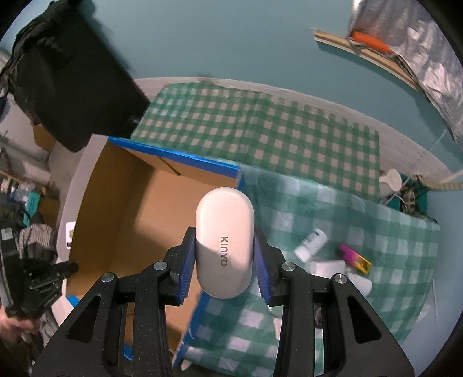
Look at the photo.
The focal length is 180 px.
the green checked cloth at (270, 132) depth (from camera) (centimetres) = 67
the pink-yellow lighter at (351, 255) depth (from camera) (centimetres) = 22
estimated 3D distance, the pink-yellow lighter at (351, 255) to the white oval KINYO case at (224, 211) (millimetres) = 253
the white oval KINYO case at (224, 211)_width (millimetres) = 34
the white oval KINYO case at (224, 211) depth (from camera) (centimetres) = 10
